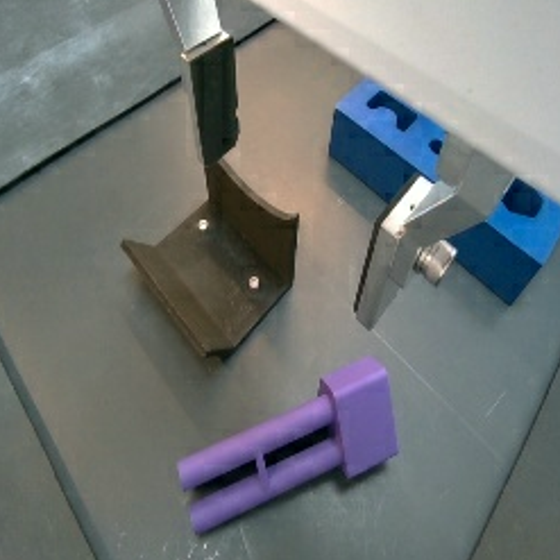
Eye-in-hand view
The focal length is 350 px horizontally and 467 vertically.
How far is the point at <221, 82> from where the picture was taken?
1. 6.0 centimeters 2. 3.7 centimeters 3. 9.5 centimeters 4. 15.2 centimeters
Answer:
4.
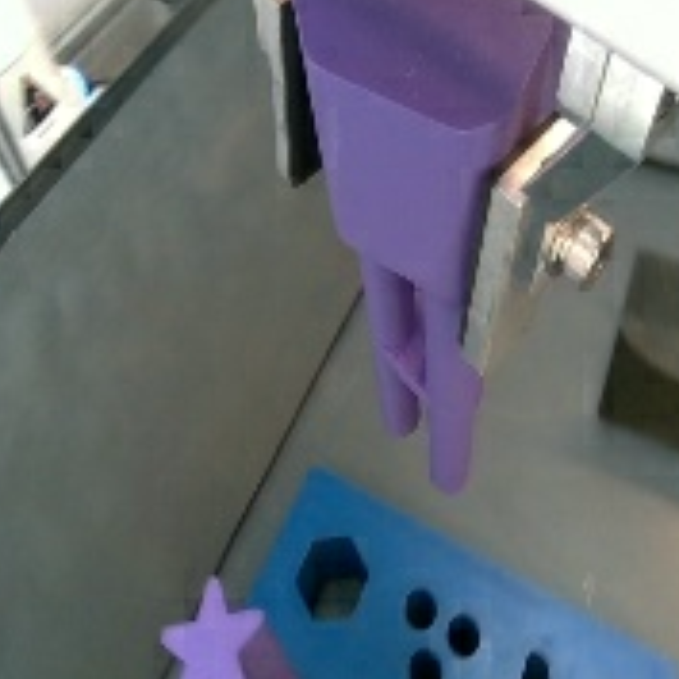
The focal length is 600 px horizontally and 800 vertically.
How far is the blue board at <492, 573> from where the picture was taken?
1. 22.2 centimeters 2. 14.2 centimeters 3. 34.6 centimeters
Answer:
3.
